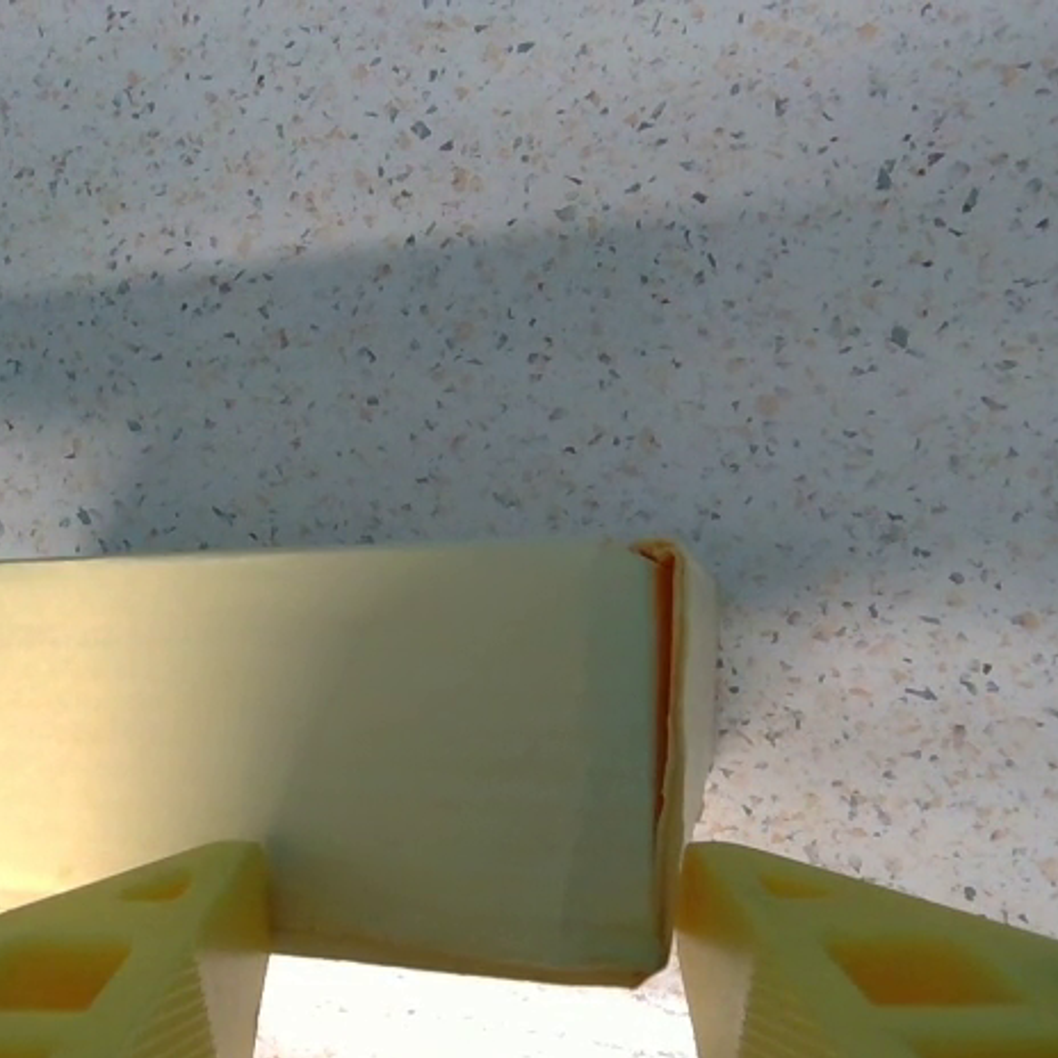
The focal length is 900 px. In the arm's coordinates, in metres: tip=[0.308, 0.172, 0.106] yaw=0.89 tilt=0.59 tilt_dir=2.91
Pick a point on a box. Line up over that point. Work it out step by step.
Box: pixel (297, 730)
Spot straight below the gripper: (472, 887)
Offset right in the image ≈ -0.016 m
Offset up in the image ≈ 0.017 m
Image right, in the arm's axes = (cos(yaw), sin(yaw)) = (cos(0.89), sin(0.89)) = (0.629, 0.777)
Image up, in the arm's axes = (-sin(yaw), cos(yaw)) = (-0.777, 0.629)
Move = offset right × image right + offset up × image up = -0.016 × (0.629, 0.777) + 0.017 × (-0.777, 0.629) = (-0.023, -0.002) m
New position = tip + move = (0.308, 0.172) + (-0.023, -0.002) = (0.285, 0.170) m
Distance to move = √((-0.023)² + (-0.002)²) = 0.023 m
Lined up before moving (within 0.02 m)? 0.023 ≥ 0.02, so no
